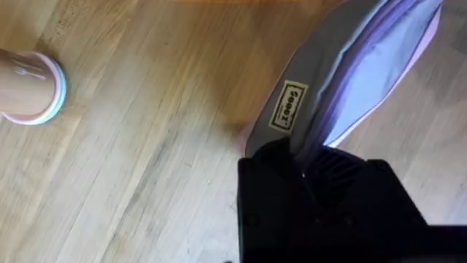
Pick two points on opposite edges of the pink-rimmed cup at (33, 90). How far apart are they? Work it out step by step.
Physical span ≈ 7.7 cm
Endpoints: (33, 52), (33, 124)
Apparent span = 124 - 52 = 72 px
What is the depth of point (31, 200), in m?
0.30
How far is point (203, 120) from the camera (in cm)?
27.4
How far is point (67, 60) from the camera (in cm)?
29.9
